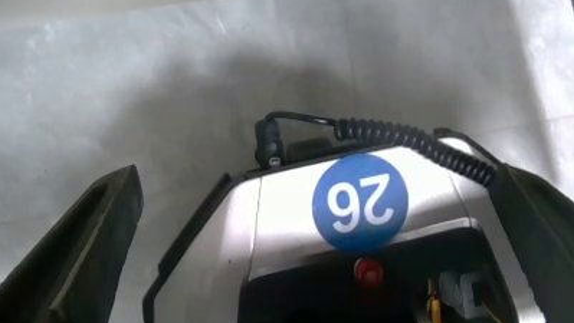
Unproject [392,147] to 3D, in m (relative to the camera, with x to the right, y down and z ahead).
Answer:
(0.101, -0.013, 0.458)

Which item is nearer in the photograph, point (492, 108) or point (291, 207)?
point (291, 207)

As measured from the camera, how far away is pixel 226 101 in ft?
2.071

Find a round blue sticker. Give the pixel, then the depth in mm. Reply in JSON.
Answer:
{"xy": [361, 201], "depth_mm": 457}

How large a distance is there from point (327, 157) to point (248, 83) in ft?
0.737

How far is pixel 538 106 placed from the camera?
29.16 inches

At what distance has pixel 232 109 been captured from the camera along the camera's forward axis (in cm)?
63.6

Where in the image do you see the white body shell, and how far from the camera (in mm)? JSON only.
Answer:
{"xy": [243, 240], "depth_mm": 438}

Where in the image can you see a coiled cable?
(403,134)

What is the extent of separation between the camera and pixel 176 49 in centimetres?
60.5

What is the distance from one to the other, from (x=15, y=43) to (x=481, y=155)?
21.59 inches

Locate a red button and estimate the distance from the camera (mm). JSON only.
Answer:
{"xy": [369, 273], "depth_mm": 461}

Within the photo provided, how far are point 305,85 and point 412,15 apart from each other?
17.4 cm

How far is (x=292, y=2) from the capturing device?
24.43 inches

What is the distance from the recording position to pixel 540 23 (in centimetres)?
70.4

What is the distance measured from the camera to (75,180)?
0.613 m

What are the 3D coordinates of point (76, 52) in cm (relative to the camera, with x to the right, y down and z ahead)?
(-25.7, -13.3, 58.5)

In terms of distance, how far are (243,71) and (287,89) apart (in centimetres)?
6.3

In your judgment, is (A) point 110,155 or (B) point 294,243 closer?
(B) point 294,243

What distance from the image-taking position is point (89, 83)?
1.953 feet

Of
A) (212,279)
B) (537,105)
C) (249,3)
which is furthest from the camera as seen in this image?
(537,105)
